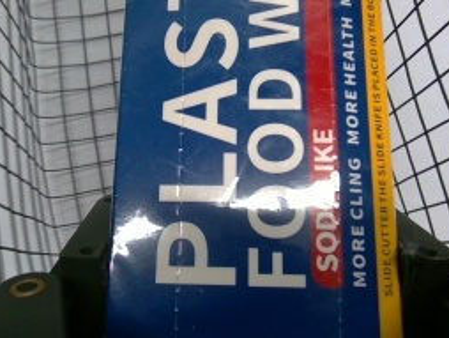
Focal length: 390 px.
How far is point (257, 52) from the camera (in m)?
0.080
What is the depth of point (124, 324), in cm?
7.4
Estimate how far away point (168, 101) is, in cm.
8.0
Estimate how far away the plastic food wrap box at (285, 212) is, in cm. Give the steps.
True size ~ 5.4 cm
Edges: (114, 212), (393, 212)
Size in the image = 393 - 114 = 279 px
Depth = focal length * true size / size in the image = 390 * 5.4 / 279 = 7.5 cm
